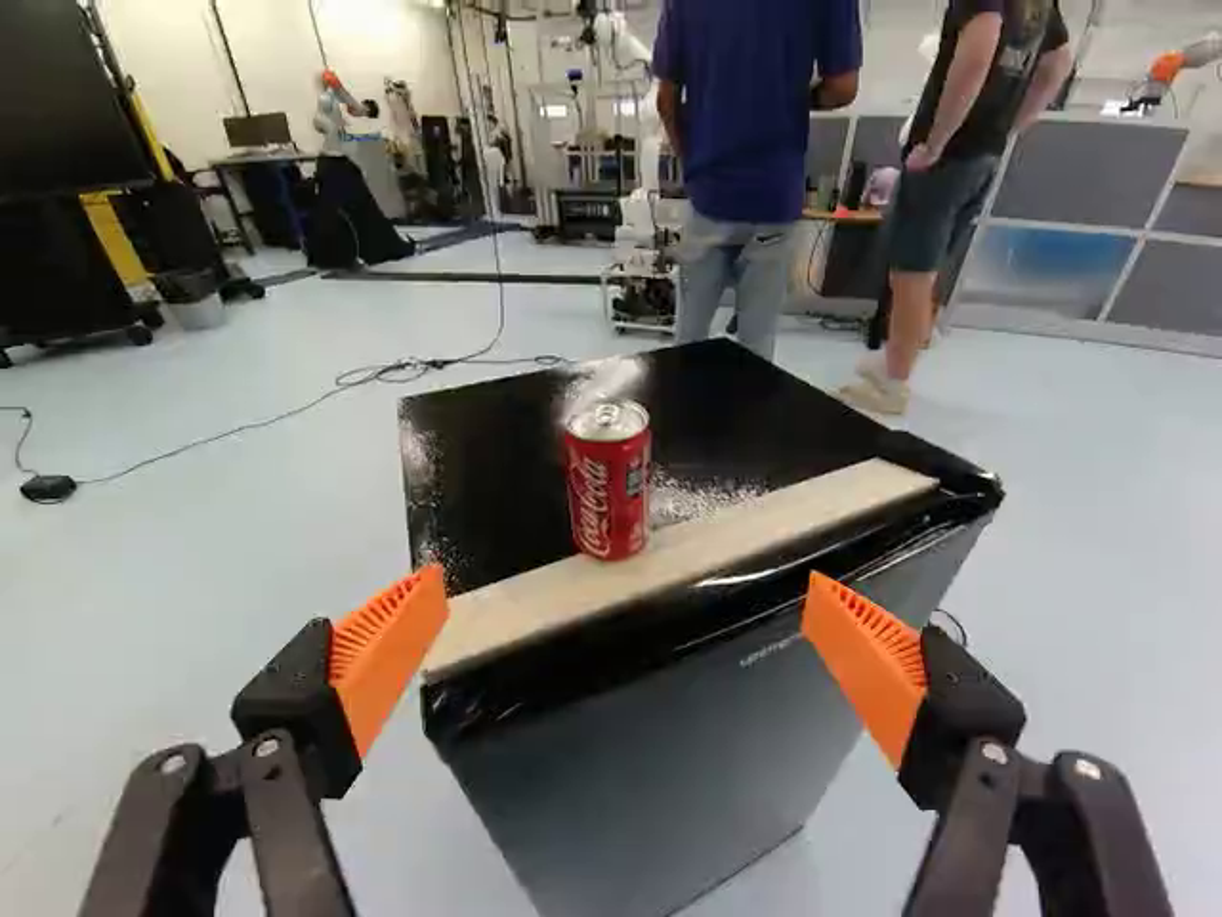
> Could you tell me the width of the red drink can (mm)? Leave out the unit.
52
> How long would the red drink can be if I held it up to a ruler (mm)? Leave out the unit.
109
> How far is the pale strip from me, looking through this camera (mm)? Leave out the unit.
302
